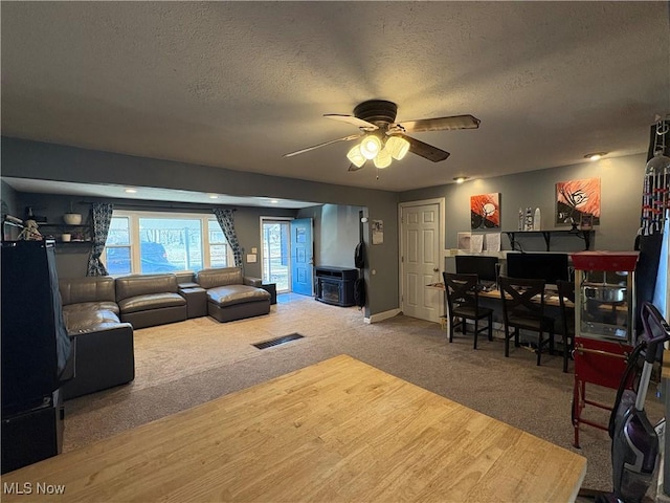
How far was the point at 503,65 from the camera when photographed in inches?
59.4

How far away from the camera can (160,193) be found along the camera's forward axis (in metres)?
5.01

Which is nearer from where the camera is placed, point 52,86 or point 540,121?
point 52,86

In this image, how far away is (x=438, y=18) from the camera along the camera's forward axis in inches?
46.1

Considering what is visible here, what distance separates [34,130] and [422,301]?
5.34m

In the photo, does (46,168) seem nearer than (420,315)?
Yes

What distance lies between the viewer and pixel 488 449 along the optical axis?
3.43 ft

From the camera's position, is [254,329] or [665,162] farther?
[254,329]

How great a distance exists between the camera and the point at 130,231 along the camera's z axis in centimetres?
586

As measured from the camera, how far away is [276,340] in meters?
4.41

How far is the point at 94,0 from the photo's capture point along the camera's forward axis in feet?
3.40

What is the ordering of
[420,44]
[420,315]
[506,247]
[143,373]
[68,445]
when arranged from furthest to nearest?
1. [420,315]
2. [506,247]
3. [143,373]
4. [68,445]
5. [420,44]

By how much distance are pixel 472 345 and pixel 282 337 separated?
270 cm

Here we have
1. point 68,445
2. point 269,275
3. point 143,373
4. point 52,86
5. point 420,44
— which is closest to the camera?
point 420,44

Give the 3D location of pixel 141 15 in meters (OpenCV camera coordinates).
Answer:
(-0.73, -0.89, 1.13)

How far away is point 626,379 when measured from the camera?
137cm

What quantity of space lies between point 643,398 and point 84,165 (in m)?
4.15

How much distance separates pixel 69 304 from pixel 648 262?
7.14 metres

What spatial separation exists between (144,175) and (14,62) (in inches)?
67.3

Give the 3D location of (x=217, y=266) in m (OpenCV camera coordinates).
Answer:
(-2.72, 0.35, 6.90)

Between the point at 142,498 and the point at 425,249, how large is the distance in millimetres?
5035

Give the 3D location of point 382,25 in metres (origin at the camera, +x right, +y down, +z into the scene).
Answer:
(0.19, -0.91, 1.21)

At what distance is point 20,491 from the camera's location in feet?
2.87
